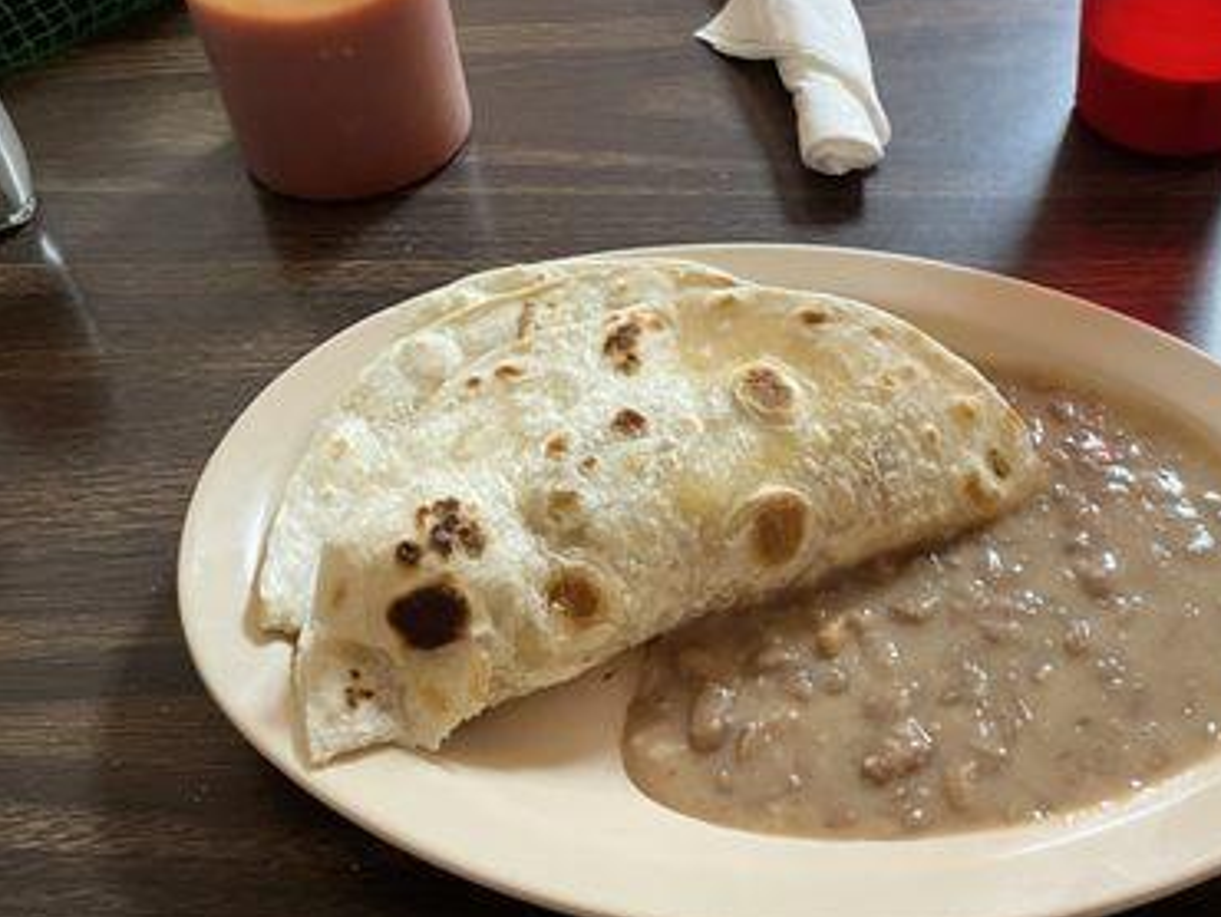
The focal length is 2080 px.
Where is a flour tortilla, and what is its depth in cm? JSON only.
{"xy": [618, 483], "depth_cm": 49.1}
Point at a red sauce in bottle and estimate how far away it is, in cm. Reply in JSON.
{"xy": [344, 90], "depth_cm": 60.1}
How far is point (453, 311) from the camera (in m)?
0.54
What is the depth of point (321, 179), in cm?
61.5
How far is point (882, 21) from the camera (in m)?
0.69
